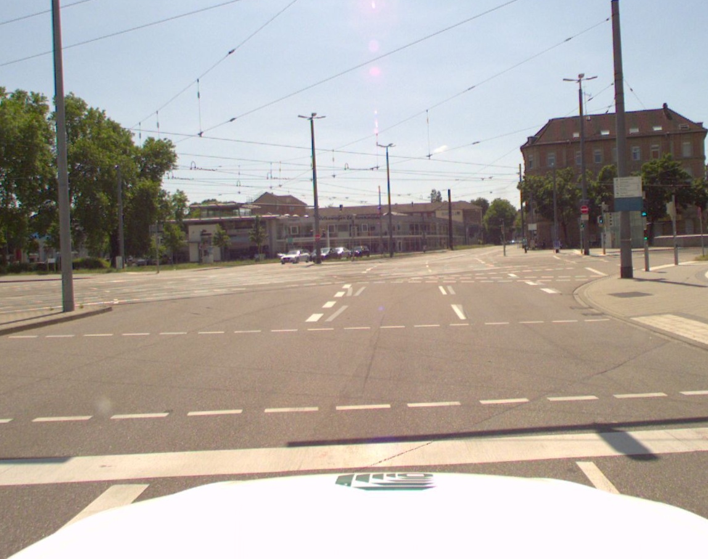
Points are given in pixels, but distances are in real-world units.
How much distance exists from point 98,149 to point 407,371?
66912 mm

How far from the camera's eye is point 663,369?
7.10 metres

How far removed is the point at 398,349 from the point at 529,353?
1.89m

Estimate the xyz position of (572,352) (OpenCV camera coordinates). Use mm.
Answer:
(3102, 1006, 8395)

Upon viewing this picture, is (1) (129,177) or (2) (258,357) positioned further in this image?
(1) (129,177)

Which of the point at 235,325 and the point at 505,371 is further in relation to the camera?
the point at 235,325

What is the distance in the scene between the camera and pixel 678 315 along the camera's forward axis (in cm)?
1168

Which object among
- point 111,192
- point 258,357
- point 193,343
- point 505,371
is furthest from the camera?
point 111,192

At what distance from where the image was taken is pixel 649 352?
8246 mm

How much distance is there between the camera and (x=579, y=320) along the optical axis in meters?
11.9

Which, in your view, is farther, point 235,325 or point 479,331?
point 235,325

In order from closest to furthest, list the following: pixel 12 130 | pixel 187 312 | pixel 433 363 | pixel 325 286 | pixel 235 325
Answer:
pixel 433 363 < pixel 235 325 < pixel 187 312 < pixel 325 286 < pixel 12 130

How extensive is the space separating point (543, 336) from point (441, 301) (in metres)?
6.52

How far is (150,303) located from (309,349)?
33.5ft

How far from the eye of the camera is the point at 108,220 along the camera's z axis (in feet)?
230

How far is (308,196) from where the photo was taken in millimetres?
51933

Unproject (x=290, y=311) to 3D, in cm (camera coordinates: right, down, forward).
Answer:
(-155, 78, 1515)

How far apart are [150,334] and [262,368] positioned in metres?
4.38

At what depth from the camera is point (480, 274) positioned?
2714cm

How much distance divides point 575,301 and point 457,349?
8047 millimetres

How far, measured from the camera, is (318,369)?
7.69 metres

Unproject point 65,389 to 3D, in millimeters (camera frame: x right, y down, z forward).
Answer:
(-3262, 1226, 7009)

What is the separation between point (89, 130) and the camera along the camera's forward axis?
2655 inches
